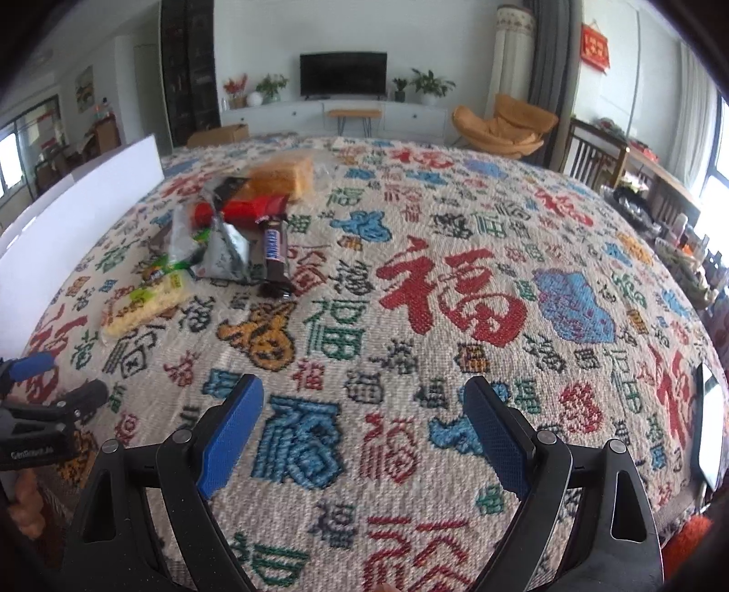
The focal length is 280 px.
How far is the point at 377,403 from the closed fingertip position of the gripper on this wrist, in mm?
26

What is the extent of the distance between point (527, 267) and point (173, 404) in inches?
12.18

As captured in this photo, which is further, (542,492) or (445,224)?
(445,224)

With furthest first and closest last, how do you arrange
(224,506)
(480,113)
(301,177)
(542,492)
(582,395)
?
(480,113), (301,177), (582,395), (224,506), (542,492)

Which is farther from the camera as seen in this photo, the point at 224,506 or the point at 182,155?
the point at 182,155

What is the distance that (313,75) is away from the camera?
2111 mm

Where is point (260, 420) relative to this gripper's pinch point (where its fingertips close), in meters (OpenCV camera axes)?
(-0.055, 0.027, 0.005)

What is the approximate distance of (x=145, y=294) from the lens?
176 mm

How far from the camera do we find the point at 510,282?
0.722 feet

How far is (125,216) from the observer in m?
0.32

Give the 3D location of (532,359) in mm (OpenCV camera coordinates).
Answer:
(117, 39, 163)

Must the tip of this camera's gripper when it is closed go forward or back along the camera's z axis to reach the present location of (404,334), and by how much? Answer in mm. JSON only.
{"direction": "forward", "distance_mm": 50}

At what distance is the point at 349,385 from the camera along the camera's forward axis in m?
0.15

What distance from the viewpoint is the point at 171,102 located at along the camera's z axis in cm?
212.5

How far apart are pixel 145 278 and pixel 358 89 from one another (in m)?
2.89

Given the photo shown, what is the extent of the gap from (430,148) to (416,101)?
7.880 ft

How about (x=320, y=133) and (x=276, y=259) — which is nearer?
(x=276, y=259)

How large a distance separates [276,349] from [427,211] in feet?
0.71

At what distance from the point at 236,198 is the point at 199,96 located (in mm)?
3327

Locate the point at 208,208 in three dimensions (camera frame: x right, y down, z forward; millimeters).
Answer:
(-160, -98, 254)

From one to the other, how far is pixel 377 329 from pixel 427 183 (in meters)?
0.26

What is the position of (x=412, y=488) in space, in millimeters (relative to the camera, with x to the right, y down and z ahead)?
(25, 91, 113)

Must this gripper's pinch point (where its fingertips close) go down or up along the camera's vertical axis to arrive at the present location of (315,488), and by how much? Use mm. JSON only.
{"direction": "down", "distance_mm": 53}

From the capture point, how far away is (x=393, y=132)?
2340mm

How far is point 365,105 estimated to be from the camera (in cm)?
220.1

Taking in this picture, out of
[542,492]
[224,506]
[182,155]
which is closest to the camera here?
[542,492]

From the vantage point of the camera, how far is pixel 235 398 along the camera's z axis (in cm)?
8.9
